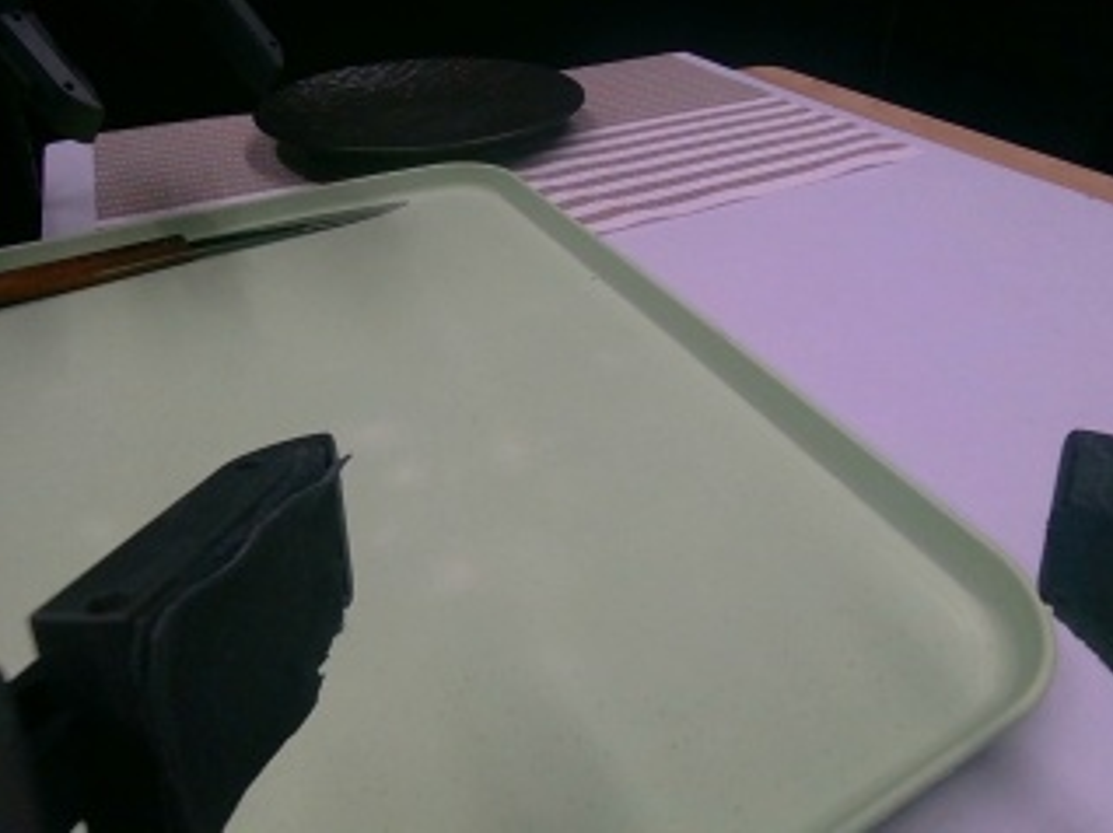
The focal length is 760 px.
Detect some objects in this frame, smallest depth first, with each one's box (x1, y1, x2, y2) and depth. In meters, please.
- striped cloth placemat: [94, 56, 914, 234], 0.499 m
- black round plate: [256, 60, 584, 158], 0.527 m

